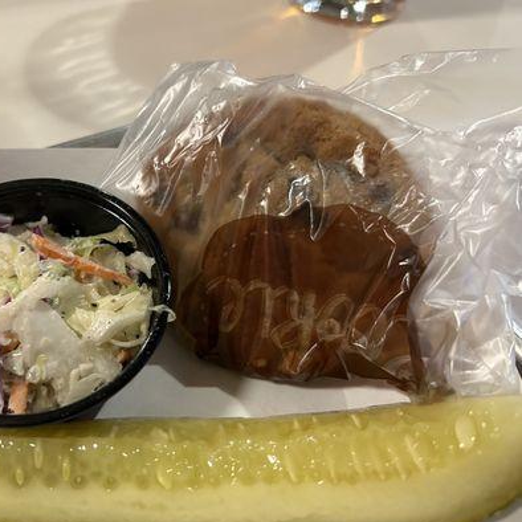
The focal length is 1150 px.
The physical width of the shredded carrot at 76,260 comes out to 3 mm.
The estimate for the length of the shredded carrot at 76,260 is 27 mm.
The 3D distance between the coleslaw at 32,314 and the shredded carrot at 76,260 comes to 21 mm.
